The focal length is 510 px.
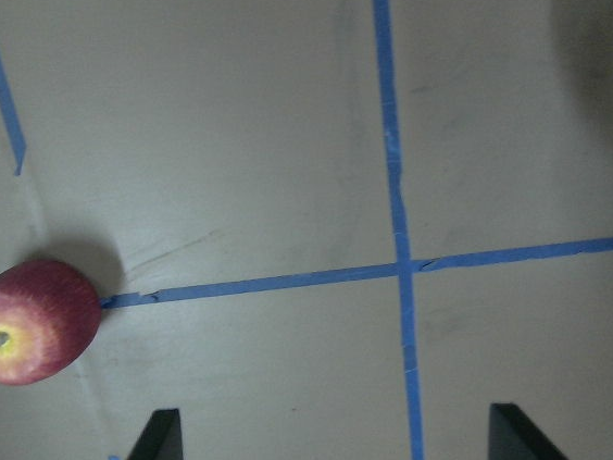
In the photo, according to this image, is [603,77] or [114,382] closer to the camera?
[603,77]

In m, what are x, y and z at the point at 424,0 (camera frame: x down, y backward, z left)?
(-0.135, -0.301, -0.069)

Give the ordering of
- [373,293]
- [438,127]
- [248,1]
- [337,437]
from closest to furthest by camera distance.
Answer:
[248,1] → [438,127] → [373,293] → [337,437]

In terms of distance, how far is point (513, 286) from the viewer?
14.15 inches

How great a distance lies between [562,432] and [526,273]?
0.145 metres

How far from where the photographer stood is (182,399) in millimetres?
387

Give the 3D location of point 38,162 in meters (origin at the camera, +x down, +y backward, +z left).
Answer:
(-0.044, -0.329, 0.176)

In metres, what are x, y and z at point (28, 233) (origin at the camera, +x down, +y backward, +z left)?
(0.002, -0.345, 0.192)

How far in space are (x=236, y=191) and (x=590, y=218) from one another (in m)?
0.238

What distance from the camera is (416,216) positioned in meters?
0.342

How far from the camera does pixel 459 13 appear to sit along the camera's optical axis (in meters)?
0.303

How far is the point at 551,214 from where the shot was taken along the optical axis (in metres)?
0.343

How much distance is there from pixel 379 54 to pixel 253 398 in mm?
263

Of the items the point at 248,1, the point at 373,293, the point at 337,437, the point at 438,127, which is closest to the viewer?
the point at 248,1

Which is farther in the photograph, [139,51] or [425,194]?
[425,194]

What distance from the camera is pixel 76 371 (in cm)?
37.9

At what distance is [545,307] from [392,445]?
0.521 feet

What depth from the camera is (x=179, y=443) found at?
0.470 ft

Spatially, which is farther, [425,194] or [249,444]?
[249,444]

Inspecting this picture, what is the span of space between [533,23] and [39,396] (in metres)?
0.433

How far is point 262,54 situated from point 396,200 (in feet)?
0.415

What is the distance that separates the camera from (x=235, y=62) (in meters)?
0.310

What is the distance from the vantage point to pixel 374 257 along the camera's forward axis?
351mm
